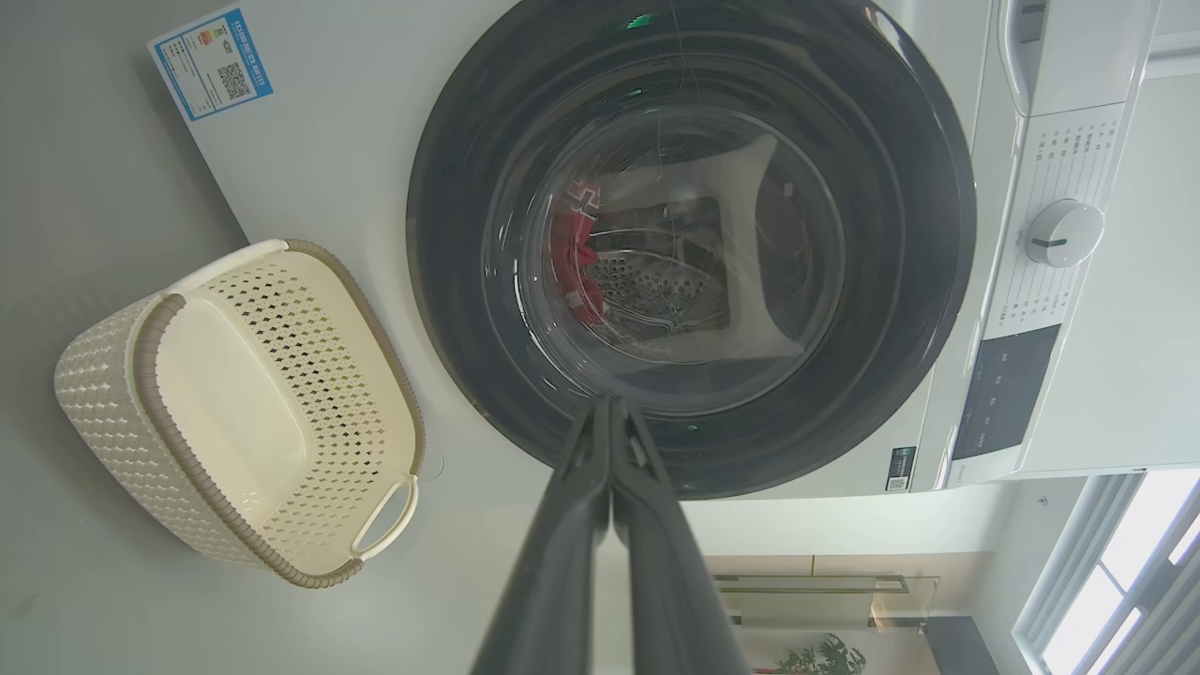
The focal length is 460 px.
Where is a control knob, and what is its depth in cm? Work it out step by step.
Pixel: (1062, 234)
Endpoints: (1030, 223), (1098, 244)
Apparent size = √((1098 - 1030)² + (244 - 223)²) = 71 px
True size ≈ 5.1 cm
Depth = focal length · true size / apparent size = 460 · 5.1 / 71 = 33.0 cm
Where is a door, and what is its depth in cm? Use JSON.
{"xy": [450, 281], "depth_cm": 39.9}
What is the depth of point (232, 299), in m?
0.415
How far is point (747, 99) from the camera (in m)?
0.328
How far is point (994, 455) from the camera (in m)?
0.473
